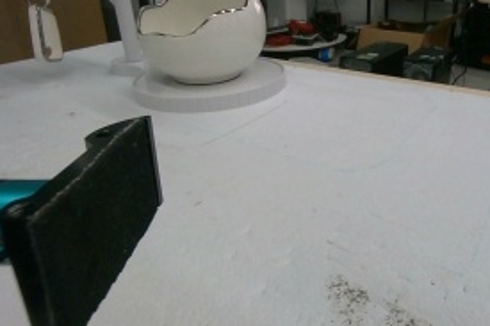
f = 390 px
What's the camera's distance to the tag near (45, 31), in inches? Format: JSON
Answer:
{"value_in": 17.1}
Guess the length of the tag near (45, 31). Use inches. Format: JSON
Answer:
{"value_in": 2.5}
